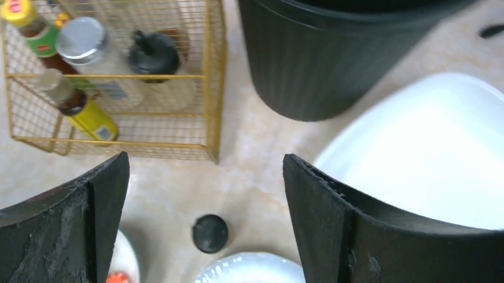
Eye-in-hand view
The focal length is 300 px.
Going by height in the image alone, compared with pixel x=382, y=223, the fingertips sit higher.
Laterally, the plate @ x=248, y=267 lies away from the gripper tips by 4.7 cm right.
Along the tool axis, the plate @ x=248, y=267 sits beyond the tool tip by 1.6 cm.
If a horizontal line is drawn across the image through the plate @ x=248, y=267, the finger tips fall above it.
